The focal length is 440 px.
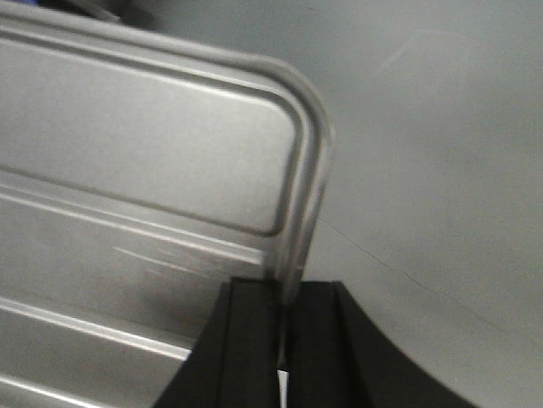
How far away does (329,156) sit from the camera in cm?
10.6

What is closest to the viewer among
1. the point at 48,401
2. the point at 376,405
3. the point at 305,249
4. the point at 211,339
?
the point at 376,405

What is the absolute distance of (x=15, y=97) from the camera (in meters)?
0.115

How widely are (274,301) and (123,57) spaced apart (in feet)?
0.222

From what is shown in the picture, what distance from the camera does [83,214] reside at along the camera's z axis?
123mm

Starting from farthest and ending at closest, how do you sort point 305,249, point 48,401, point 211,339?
point 48,401 → point 305,249 → point 211,339

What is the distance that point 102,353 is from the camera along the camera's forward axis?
140 mm

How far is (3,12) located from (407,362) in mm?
117

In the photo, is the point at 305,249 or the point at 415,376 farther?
the point at 305,249

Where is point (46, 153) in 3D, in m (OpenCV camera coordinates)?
(-0.060, -0.014, 0.119)

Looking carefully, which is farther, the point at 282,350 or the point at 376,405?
the point at 282,350

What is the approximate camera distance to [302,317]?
0.099 m

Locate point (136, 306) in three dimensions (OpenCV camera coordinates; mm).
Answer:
(-39, 30, 131)

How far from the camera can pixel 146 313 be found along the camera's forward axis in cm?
13.1

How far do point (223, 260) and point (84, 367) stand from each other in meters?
0.066

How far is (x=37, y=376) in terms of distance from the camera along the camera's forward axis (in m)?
0.153

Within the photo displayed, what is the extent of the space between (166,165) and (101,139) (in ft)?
0.059

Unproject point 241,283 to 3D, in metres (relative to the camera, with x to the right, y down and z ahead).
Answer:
(-0.007, 0.020, 0.111)

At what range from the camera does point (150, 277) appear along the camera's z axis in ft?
0.411

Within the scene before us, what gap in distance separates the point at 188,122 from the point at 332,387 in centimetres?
6.8

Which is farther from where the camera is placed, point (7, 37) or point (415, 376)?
point (7, 37)

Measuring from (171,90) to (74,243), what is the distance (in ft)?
0.178

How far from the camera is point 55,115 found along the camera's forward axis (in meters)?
0.115
